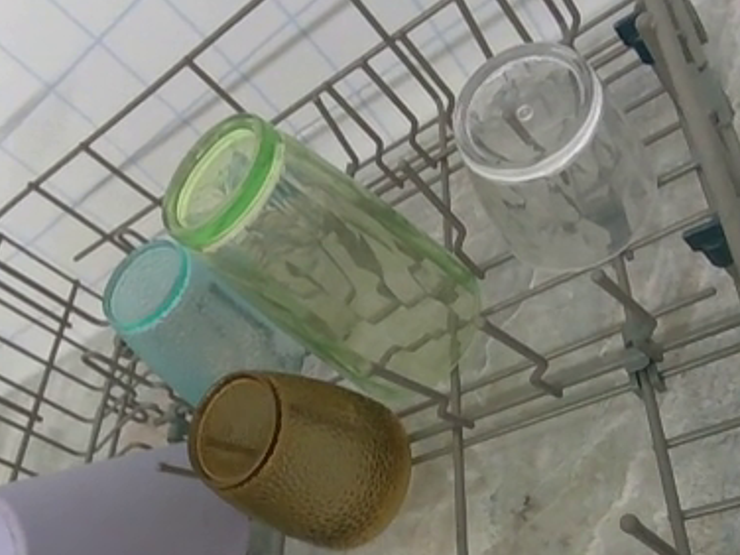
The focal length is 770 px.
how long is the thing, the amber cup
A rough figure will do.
About 10 cm
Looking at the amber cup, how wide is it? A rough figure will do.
About 6 cm
